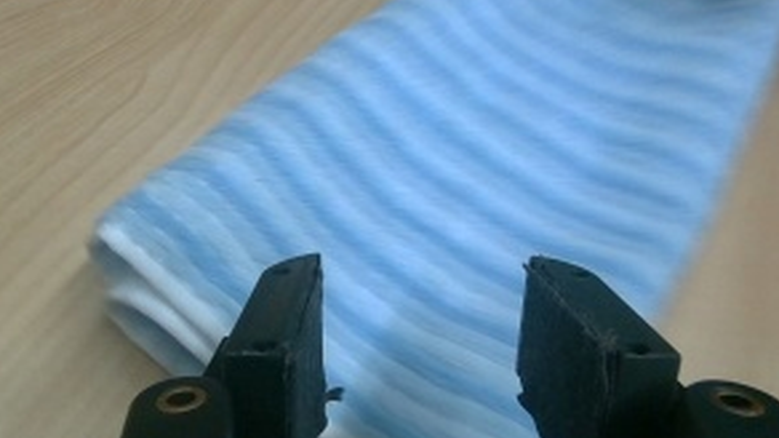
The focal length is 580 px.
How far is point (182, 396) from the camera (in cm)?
7.4
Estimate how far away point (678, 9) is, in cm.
25.9
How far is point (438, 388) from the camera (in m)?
0.147
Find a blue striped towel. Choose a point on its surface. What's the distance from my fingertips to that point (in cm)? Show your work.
Where the fingertips would meet: pixel (420, 324), depth ≈ 11.4 cm
Blue striped towel: pixel (510, 126), depth ≈ 21.1 cm
Forward = object depth - fingertip depth = 21.1 - 11.4 = 9.7 cm
Right of the fingertips ≈ 4.1 cm
Down from the fingertips ≈ -6.6 cm
Distance = √(forward² + right² + down²) = √(9.7² + 4.1² + (-6.6)²) = 12.4 cm
